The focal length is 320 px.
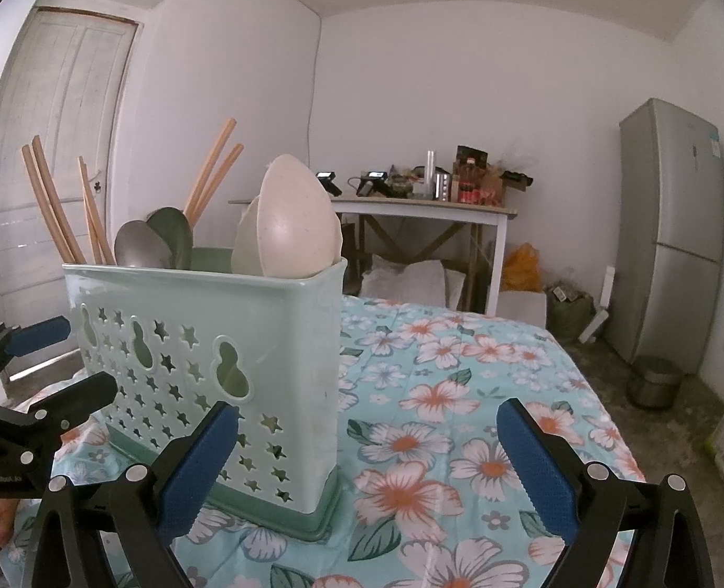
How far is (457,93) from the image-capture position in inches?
76.66

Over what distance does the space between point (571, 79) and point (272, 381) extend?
8.685 feet

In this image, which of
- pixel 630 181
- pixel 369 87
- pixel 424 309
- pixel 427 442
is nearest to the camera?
pixel 427 442

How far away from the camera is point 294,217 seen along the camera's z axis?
105mm

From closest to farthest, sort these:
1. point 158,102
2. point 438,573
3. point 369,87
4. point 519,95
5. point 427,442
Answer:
point 438,573 → point 427,442 → point 158,102 → point 519,95 → point 369,87

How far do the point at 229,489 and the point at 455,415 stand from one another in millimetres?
191

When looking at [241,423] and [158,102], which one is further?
[158,102]

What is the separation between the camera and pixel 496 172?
1802 mm

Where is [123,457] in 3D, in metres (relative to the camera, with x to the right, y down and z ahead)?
(-0.173, 0.113, 0.162)

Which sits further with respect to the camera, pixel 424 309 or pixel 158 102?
pixel 158 102

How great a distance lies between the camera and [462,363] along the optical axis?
0.341m

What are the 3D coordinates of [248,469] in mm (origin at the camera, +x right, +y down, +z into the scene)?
(-58, 87, 137)

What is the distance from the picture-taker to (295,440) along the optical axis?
0.123 metres

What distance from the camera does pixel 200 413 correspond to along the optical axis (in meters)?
0.134

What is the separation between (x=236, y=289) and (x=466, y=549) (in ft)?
0.569

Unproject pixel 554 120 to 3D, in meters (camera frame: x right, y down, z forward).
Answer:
(1.314, -1.230, 1.709)

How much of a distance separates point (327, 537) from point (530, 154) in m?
2.321

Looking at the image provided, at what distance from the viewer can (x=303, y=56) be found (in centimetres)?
217.4

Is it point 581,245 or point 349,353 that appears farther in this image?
point 581,245

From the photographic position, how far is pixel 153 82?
115.6 cm

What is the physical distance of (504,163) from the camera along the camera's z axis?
1.894 metres

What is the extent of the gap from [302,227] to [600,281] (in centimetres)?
233.0

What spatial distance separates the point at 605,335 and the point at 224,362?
2352 millimetres
